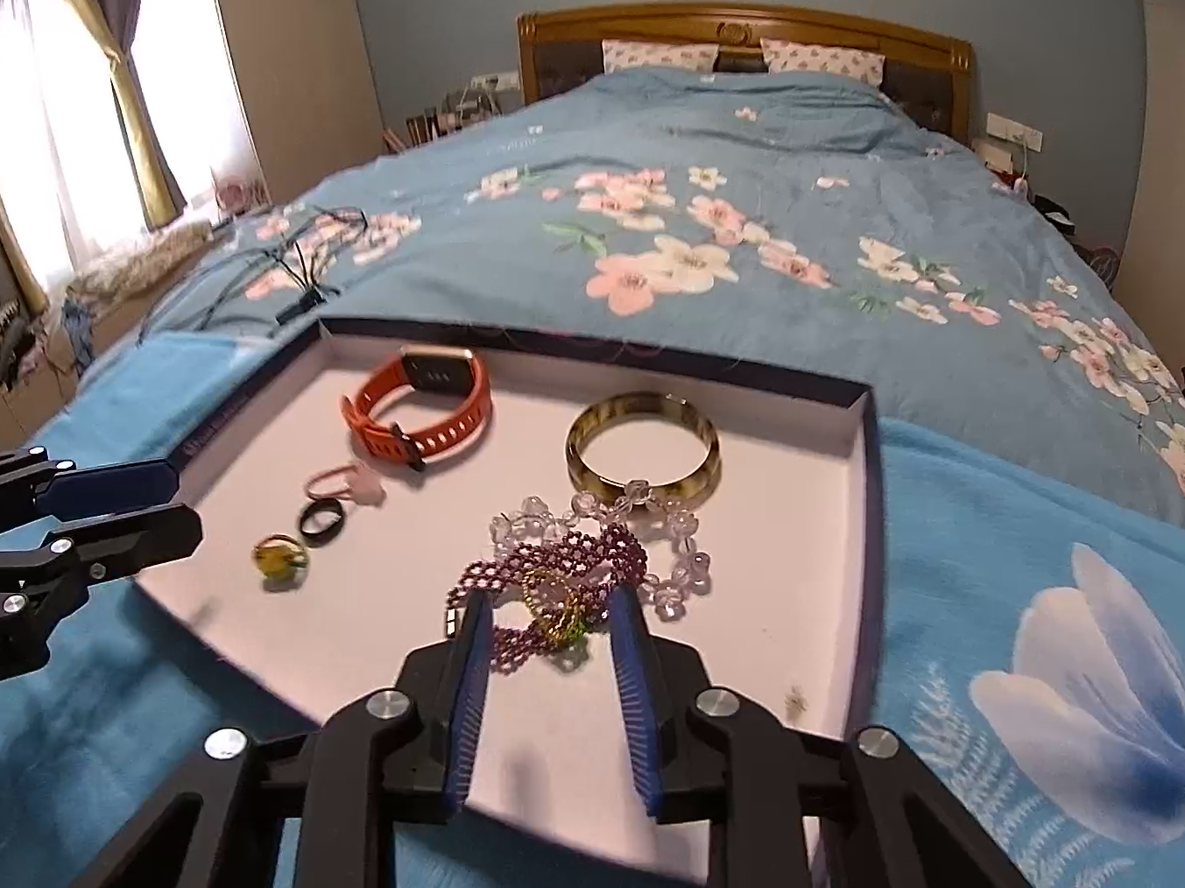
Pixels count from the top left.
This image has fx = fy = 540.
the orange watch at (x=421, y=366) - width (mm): 65
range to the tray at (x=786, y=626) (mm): 155
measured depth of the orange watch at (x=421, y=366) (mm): 254
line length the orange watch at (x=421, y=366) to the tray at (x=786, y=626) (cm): 19.8
